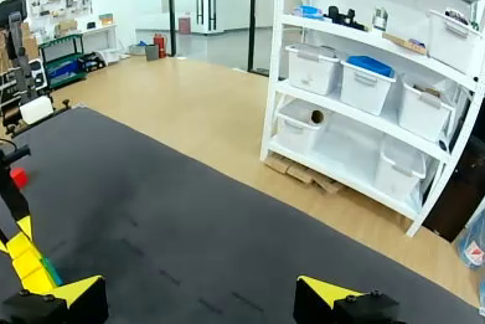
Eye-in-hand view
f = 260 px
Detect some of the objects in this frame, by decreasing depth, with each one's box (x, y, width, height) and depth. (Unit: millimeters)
- white metal shelf: [269, 128, 151, 92]; 1474 mm
- white storage bin: [277, 99, 50, 55]; 1393 mm
- white storage bin: [285, 43, 55, 53]; 1186 mm
- white storage bin: [375, 135, 50, 65]; 1094 mm
- white storage bin: [340, 61, 56, 54]; 1046 mm
- white metal shelf: [275, 81, 175, 82]; 1030 mm
- white metal shelf: [282, 14, 194, 77]; 926 mm
- white storage bin: [398, 79, 57, 63]; 893 mm

